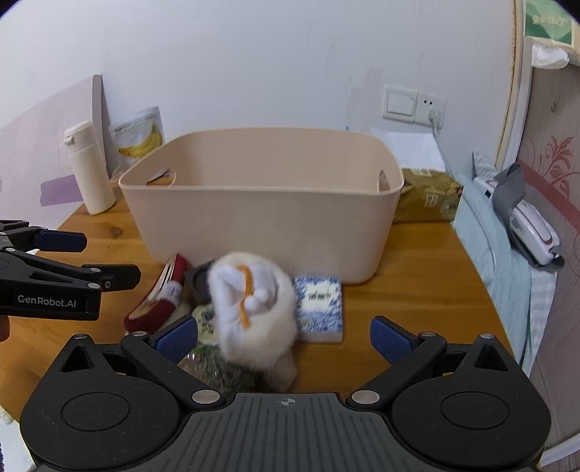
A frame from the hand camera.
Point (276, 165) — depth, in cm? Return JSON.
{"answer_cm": 39.7}

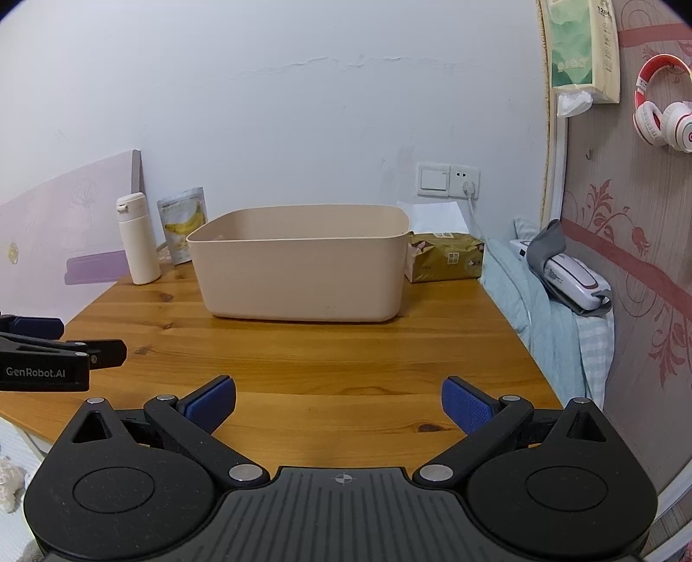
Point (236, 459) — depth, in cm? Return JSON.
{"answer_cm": 6.2}

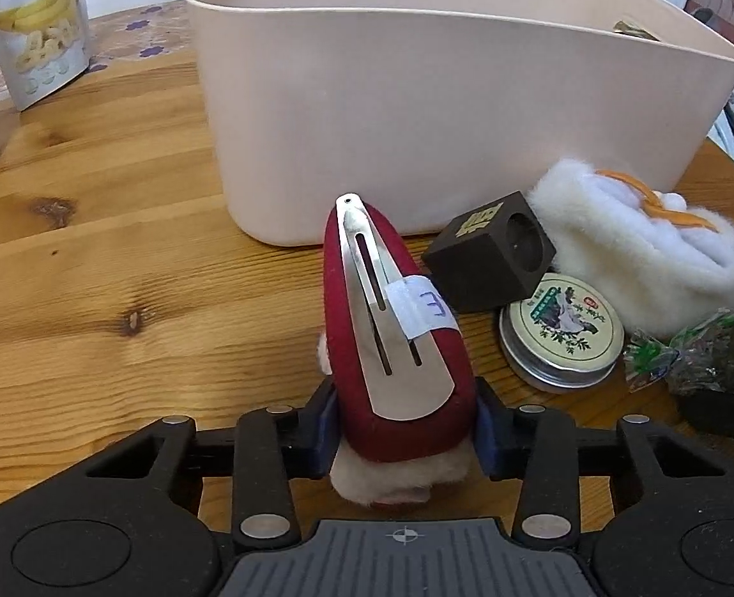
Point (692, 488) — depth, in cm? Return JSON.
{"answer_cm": 6.0}

